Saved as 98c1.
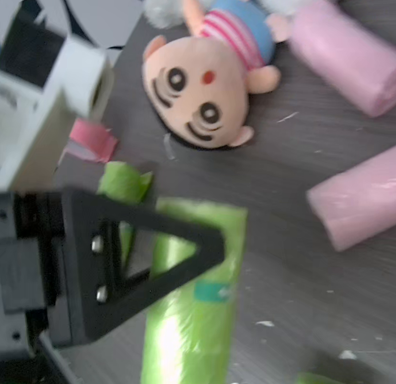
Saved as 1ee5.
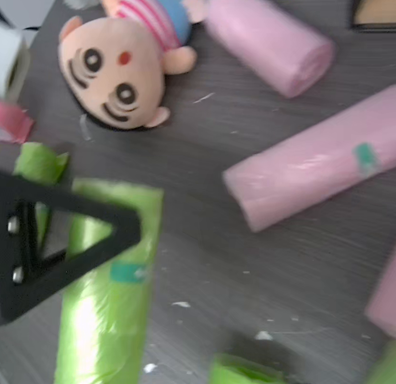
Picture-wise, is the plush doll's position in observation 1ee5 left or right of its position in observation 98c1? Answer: Left.
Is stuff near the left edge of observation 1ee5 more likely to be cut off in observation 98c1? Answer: No.
